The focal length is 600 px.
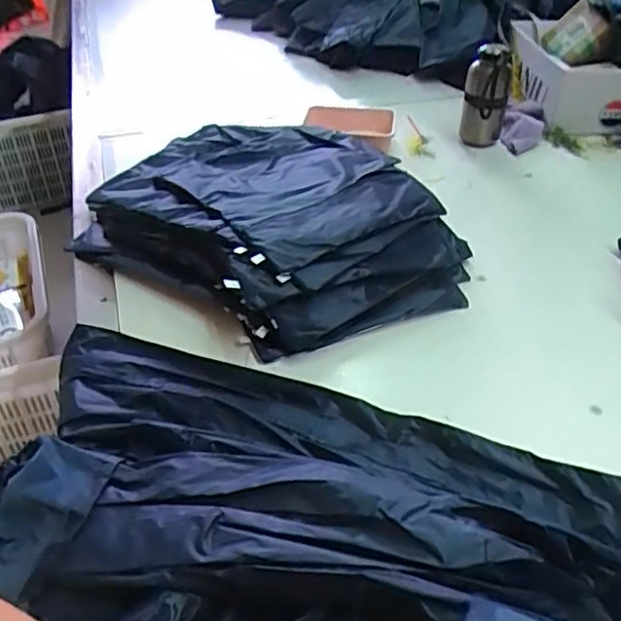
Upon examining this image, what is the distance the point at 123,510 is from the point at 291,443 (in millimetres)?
162

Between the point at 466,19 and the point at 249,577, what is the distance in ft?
5.016

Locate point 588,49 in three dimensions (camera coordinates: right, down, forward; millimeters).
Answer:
(590, -555, 1272)

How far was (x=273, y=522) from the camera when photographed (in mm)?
473

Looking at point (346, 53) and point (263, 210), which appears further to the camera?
point (346, 53)

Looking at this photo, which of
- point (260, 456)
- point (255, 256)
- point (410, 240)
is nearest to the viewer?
point (260, 456)

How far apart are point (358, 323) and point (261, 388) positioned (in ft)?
0.475

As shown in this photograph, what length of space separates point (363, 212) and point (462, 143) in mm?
477

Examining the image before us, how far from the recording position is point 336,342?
0.701 metres

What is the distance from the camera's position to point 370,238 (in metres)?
0.726

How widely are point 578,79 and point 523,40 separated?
0.167 m

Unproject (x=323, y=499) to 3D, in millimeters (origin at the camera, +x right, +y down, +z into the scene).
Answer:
(11, 153, 485)

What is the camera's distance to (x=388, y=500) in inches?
18.92

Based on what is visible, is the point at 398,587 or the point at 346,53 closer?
the point at 398,587

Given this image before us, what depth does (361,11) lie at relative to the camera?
4.828ft

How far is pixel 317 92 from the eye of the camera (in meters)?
1.585

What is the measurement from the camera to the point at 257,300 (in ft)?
2.166

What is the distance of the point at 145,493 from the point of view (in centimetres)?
51.3

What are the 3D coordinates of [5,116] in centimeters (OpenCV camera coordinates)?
(-108.6, -69.2, 213.6)

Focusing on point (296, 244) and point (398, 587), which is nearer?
point (398, 587)

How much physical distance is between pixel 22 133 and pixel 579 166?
1906 mm

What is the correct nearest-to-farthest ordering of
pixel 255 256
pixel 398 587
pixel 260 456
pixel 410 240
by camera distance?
pixel 398 587 → pixel 260 456 → pixel 255 256 → pixel 410 240

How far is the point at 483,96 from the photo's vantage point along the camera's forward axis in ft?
3.430
